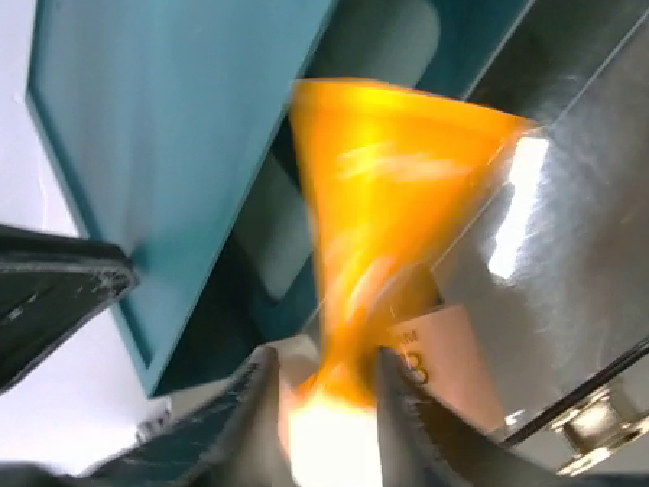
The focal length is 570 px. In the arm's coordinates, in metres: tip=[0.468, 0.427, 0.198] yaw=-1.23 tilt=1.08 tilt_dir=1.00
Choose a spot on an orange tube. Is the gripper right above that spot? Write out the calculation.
Orange tube: pixel (386, 203)
Going straight down, the gripper lands at: (610, 300)
Error right in the image ≈ 0.019 m (measured parallel to the ground, though from here the point appears left of the landing spot)
Error up in the image ≈ 0.039 m
Image right, in the arm's axes = (cos(yaw), sin(yaw)) = (cos(-1.23), sin(-1.23)) = (0.334, -0.942)
Image up, in the arm's axes = (-sin(yaw), cos(yaw)) = (0.942, 0.334)
Move = error right × image right + error up × image up = 0.019 × (0.334, -0.942) + 0.039 × (0.942, 0.334) = (0.043, -0.005) m
Goal = tip + move = (0.468, 0.427) + (0.043, -0.005) = (0.511, 0.422) m
Length of the move = √(0.043² + (-0.005)²) = 0.043 m
Lined up (within 0.02 m)? 0.043 ≥ 0.02, so no
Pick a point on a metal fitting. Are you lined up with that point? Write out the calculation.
Metal fitting: pixel (610, 419)
Going straight down, the gripper lands at: (610, 300)
Error right in the image ≈ 0.052 m
Error up in the image ≈ -0.016 m
Image right, in the arm's axes = (cos(yaw), sin(yaw)) = (cos(-1.23), sin(-1.23)) = (0.334, -0.942)
Image up, in the arm's axes = (-sin(yaw), cos(yaw)) = (0.942, 0.334)
Move = error right × image right + error up × image up = 0.052 × (0.334, -0.942) + (-0.016) × (0.942, 0.334) = (0.002, -0.054) m
Goal = tip + move = (0.468, 0.427) + (0.002, -0.054) = (0.470, 0.373) m
Length of the move = √(0.002² + (-0.054)²) = 0.054 m
Lined up (within 0.02 m)? 0.054 ≥ 0.02, so no
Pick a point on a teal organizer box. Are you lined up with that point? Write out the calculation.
Teal organizer box: pixel (171, 101)
Going straight down, the gripper lands at: (610, 300)
Error right in the image ≈ -0.109 m
Error up in the image ≈ 0.082 m
Image right, in the arm's axes = (cos(yaw), sin(yaw)) = (cos(-1.23), sin(-1.23)) = (0.334, -0.942)
Image up, in the arm's axes = (-sin(yaw), cos(yaw)) = (0.942, 0.334)
Move = error right × image right + error up × image up = -0.109 × (0.334, -0.942) + 0.082 × (0.942, 0.334) = (0.041, 0.130) m
Goal = tip + move = (0.468, 0.427) + (0.041, 0.130) = (0.509, 0.557) m
Length of the move = √(0.041² + 0.130²) = 0.136 m
Lined up (within 0.02 m)? 0.136 ≥ 0.02, so no
